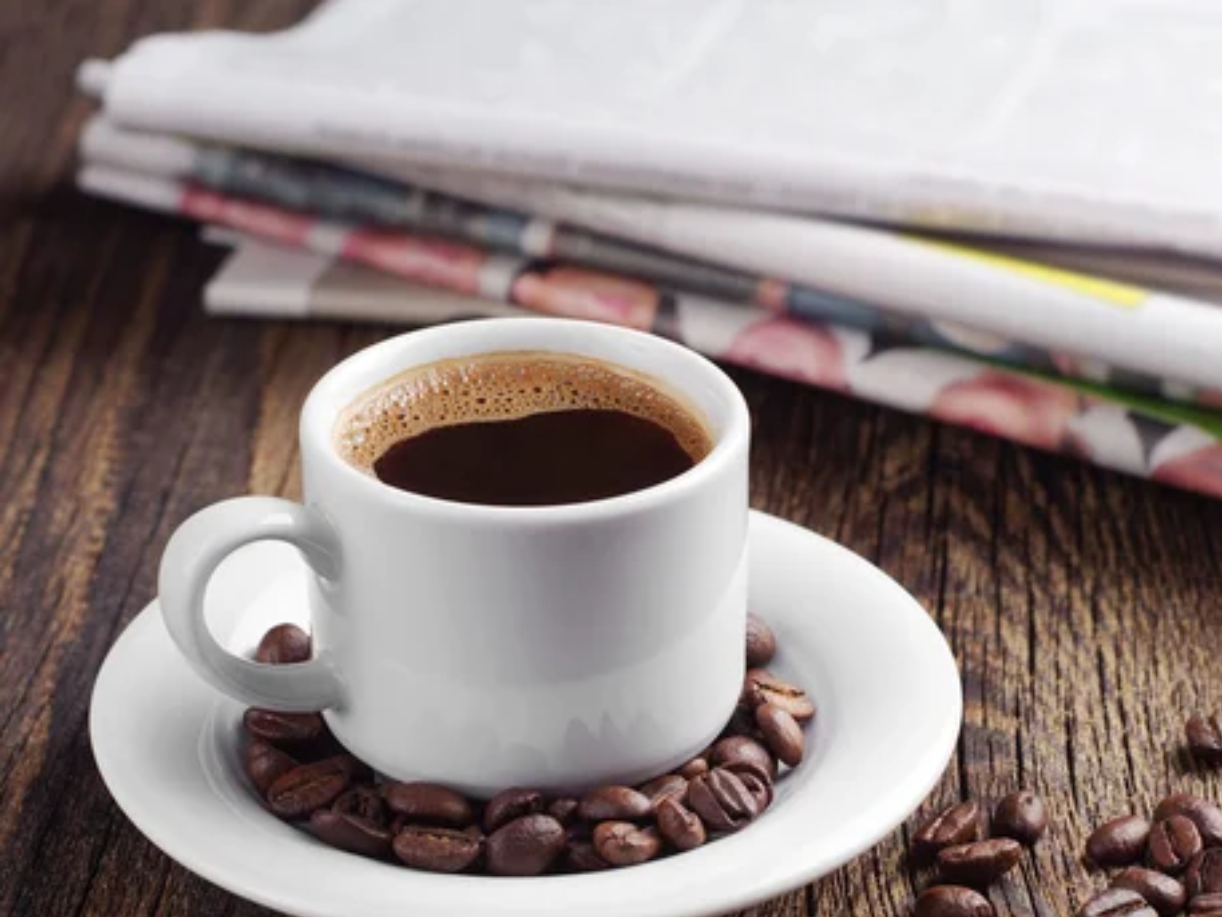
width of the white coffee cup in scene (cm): 6.5
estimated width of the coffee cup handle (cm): 2.6
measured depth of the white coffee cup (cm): 45.1
